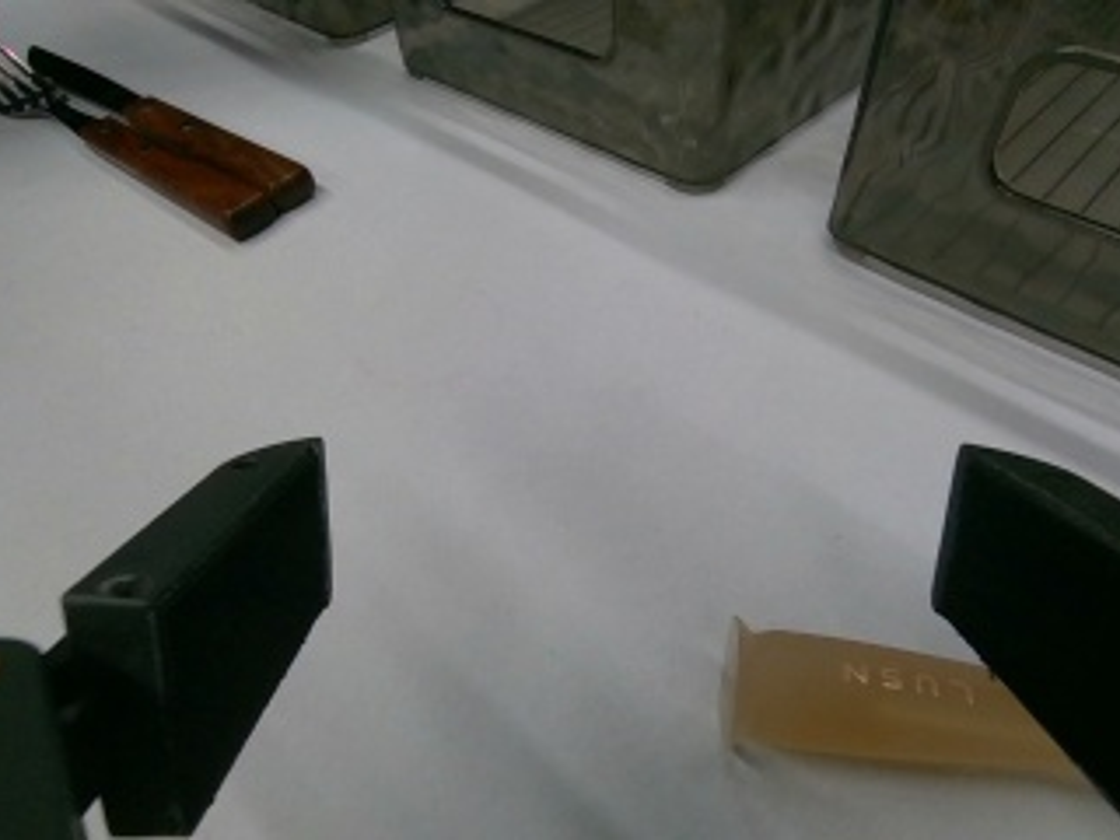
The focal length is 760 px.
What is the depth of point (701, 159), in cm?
22.3
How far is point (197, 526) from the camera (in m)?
0.070
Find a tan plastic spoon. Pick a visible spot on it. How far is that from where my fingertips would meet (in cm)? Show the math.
Where the fingertips would meet: at (615, 478), depth ~ 11.2 cm
Tan plastic spoon: at (866, 698), depth ~ 11.5 cm
Ahead = object depth - fingertip depth = 11.5 - 11.2 = 0.3 cm
Right of the fingertips ~ 3.8 cm
Down from the fingertips ~ 3.4 cm
Distance = sqrt(ahead**2 + right**2 + down**2) = sqrt(0.3**2 + 3.8**2 + 3.4**2) = 5.1 cm
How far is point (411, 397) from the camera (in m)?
0.183
